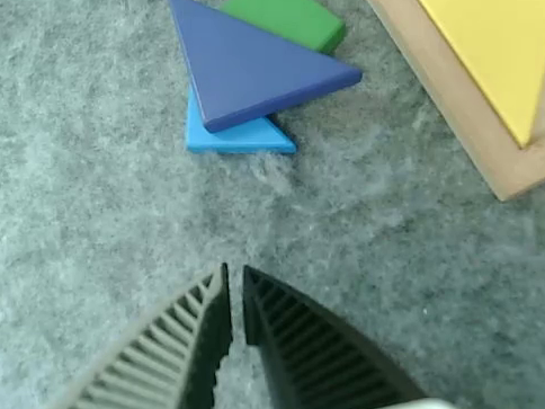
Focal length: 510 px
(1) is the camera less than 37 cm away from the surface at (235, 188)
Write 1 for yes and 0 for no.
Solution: 1
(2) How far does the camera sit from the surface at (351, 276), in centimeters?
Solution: 14.6
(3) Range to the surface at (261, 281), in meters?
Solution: 0.123
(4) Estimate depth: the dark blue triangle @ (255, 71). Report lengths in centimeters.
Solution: 14.1
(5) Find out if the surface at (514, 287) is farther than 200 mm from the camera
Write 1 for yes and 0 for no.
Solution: 0
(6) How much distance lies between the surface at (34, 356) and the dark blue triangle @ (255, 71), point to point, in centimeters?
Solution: 10.9
